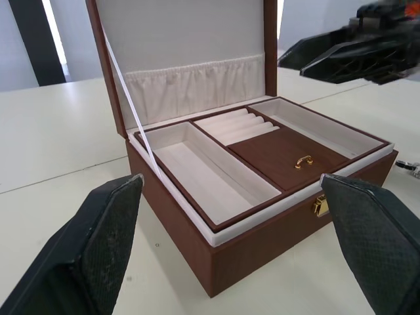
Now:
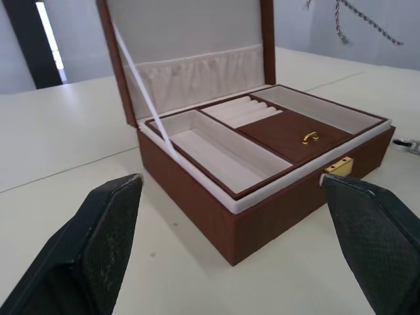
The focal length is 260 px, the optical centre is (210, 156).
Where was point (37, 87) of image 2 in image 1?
[38, 83]
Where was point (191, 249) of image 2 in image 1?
[170, 274]
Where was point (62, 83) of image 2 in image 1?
[64, 78]
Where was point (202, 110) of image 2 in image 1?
[195, 123]
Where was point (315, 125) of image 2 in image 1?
[312, 146]
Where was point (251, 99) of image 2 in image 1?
[248, 112]
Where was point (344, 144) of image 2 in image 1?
[340, 170]
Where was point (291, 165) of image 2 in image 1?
[279, 192]
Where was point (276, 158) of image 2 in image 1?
[265, 183]
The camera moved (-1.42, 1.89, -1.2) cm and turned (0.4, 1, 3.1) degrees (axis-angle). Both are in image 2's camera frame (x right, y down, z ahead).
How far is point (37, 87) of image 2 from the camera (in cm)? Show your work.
Same point in image 1: (38, 83)
Lens distortion: small
Without the rotation = (38, 83) rotated by (-0.4, -1, -3.1) degrees = (28, 94)
Parallax in x = 28 − 37 = -9 px, too small to triangulate
Depth by eye ≈ 70.6 cm
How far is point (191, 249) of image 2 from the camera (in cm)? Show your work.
Same point in image 1: (170, 274)
Lens distortion: small
Without the rotation = (170, 274) rotated by (-0.4, -1, -3.1) degrees = (172, 279)
Parallax in y = 279 − 249 = 30 px
Pixels from centre = 279 − 156 = 123 px
Depth = (focal length × move down − pixels from centre × move ahead) / parallax = (260 × 1.89 − 123 × (-1.2)) / 30 = (491.4 − (-147.6)) / 30 = 639 / 30 = 21.3 cm
